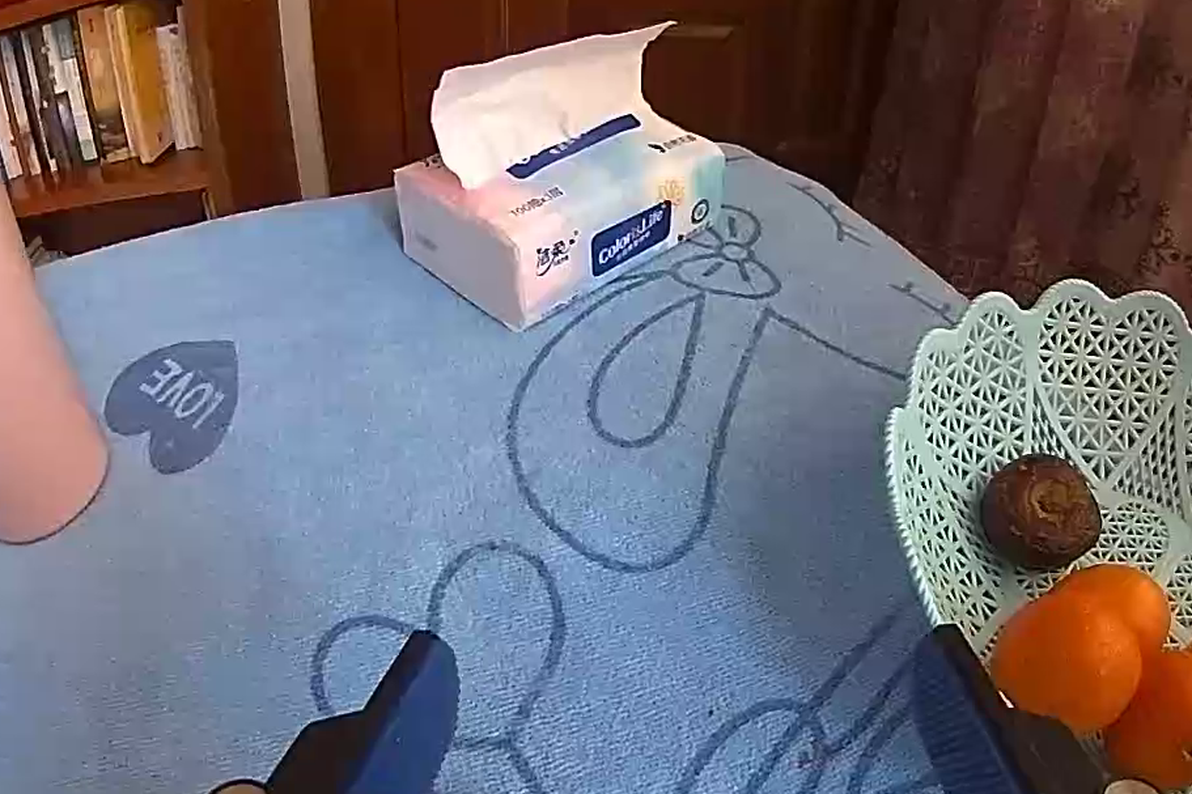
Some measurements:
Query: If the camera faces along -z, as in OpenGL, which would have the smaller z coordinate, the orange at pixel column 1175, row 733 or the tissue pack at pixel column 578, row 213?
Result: the tissue pack
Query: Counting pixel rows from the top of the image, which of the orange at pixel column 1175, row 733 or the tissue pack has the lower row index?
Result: the tissue pack
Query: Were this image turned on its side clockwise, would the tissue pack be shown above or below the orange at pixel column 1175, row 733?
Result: above
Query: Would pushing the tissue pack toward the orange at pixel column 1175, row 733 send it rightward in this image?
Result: yes
